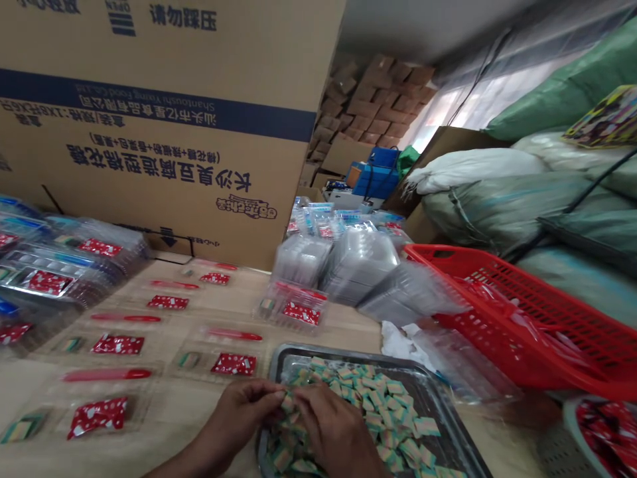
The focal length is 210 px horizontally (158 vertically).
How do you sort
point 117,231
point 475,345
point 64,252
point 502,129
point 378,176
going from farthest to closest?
point 378,176, point 502,129, point 475,345, point 117,231, point 64,252

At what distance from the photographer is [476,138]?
1134 mm

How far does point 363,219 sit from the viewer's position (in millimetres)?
935

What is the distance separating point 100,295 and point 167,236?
0.235 metres

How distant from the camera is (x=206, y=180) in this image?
412 mm

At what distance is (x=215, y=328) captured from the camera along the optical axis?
39.6 cm

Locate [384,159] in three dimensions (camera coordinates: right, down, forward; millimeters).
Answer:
(470, -780, 1679)

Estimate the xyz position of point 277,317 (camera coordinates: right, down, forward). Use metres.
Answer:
(-0.088, 0.221, 0.437)

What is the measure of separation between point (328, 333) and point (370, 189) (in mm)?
1471

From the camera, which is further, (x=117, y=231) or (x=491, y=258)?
(x=491, y=258)

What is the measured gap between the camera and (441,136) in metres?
1.222

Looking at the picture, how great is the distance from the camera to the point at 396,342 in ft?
1.571

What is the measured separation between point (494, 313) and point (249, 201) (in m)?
0.572

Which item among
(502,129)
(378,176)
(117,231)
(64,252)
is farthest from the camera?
(378,176)

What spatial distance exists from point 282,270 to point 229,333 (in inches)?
7.97

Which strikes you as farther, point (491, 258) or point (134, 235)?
point (491, 258)

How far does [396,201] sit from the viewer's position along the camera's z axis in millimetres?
1602

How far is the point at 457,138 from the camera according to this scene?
3.862 feet

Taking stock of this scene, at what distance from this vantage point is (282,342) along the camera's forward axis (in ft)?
1.357

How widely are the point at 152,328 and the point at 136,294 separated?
120 mm

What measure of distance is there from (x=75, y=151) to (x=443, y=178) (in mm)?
1352

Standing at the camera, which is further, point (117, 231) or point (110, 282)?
point (117, 231)

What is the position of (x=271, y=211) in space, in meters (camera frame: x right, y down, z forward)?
(-0.106, -0.081, 0.456)
